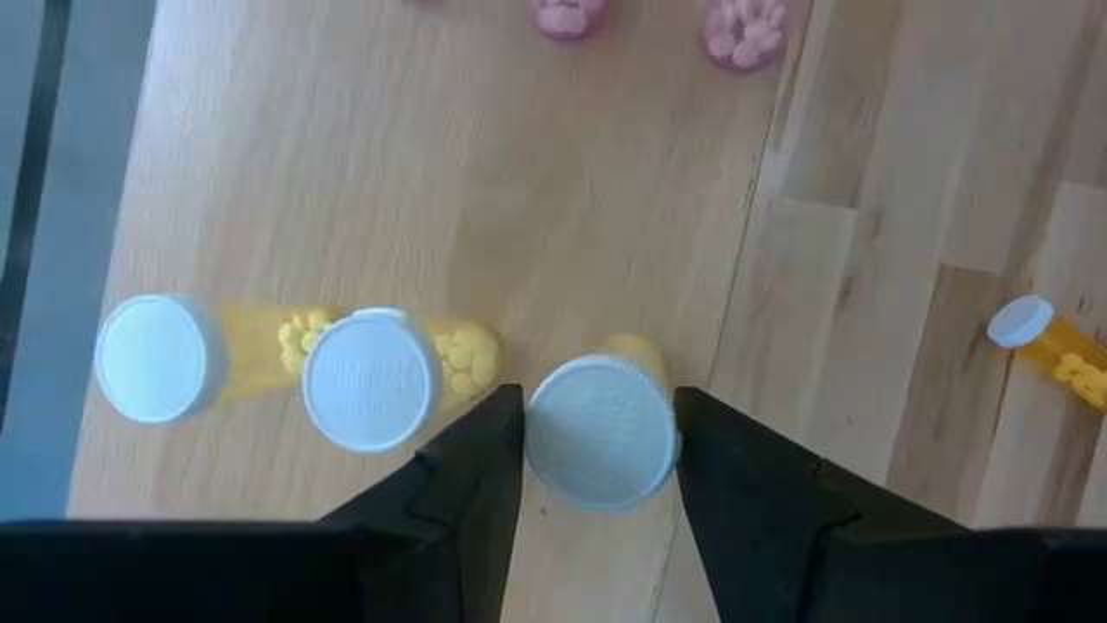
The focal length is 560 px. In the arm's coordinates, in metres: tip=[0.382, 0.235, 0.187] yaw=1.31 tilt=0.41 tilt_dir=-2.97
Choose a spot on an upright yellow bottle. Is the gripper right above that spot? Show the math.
Upright yellow bottle: pixel (601, 435)
Where the gripper would land: (609, 414)
Offset right in the image ≈ -0.001 m
Offset up in the image ≈ -0.001 m
Image right, in the arm's axes = (cos(yaw), sin(yaw)) = (cos(1.31), sin(1.31)) = (0.258, 0.966)
Image up, in the arm's axes = (-sin(yaw), cos(yaw)) = (-0.966, 0.258)
Move = offset right × image right + offset up × image up = -0.001 × (0.258, 0.966) + (-0.001) × (-0.966, 0.258) = (0.001, -0.001) m
Target = tip + move = (0.382, 0.235) + (0.001, -0.001) = (0.383, 0.234) m
Length of the move = √(0.001² + (-0.001)²) = 0.001 m
Lined up (within 0.02 m)? 0.001 < 0.02, so yes
